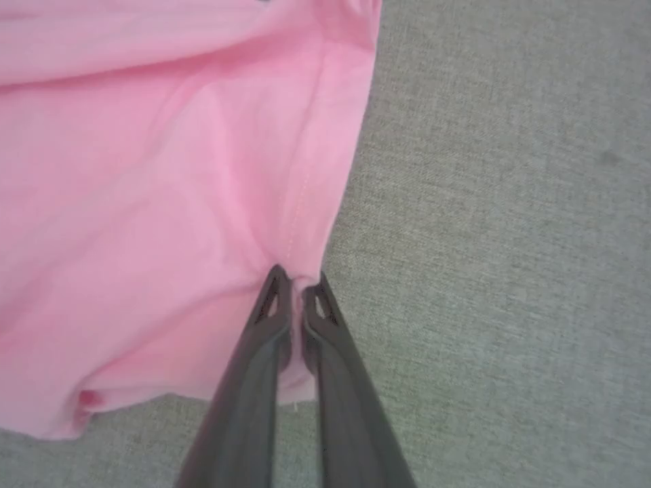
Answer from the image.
I'd like to know which is nearer the camera: pixel (524, 114) or pixel (41, 44). Pixel (41, 44)
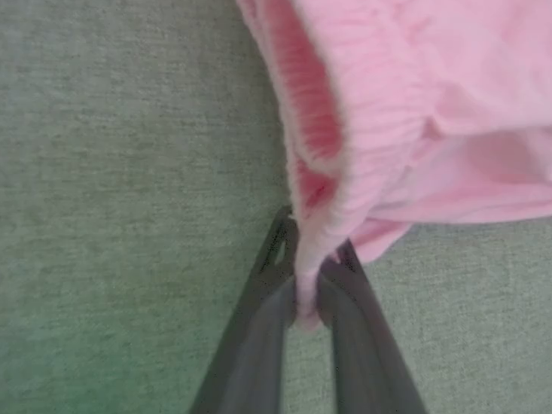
I'd like to know which is nearer the camera: pixel (57, 59) or pixel (491, 293). Pixel (57, 59)
